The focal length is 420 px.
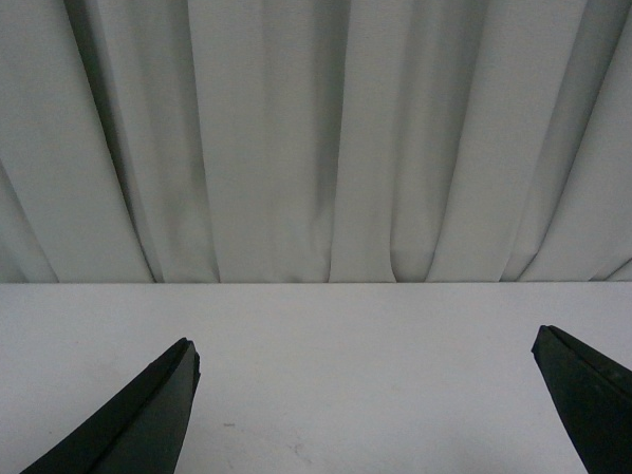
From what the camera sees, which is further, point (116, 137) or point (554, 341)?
point (116, 137)

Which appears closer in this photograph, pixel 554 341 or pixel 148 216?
pixel 554 341

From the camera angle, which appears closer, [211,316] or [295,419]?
[295,419]

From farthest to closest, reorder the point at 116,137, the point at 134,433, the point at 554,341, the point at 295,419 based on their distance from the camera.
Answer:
1. the point at 116,137
2. the point at 295,419
3. the point at 554,341
4. the point at 134,433

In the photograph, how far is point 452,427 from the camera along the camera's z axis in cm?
37.9

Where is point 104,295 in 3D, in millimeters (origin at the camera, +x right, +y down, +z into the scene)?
(-280, 77, 551)

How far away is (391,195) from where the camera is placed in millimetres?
473

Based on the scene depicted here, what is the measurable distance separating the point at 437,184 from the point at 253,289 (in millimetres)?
269

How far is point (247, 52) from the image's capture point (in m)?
0.39

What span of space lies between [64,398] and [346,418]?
27.9cm

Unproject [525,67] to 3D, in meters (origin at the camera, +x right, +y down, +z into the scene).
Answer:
(0.189, -0.153, 0.381)

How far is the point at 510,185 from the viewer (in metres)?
0.45

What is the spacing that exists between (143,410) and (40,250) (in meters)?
0.57

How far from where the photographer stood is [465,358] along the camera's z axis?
45.4 cm

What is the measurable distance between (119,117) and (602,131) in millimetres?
494

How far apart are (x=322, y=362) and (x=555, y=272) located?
1.122 feet

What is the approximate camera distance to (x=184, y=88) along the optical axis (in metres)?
0.42

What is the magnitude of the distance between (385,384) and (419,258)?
0.608 feet

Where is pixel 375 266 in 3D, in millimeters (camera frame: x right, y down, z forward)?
(78, 39, 550)

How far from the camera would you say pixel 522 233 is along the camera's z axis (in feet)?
1.68

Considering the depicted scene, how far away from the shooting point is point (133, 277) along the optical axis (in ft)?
1.86

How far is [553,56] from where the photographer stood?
374 mm

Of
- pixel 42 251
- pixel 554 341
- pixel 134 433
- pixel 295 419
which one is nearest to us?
pixel 134 433
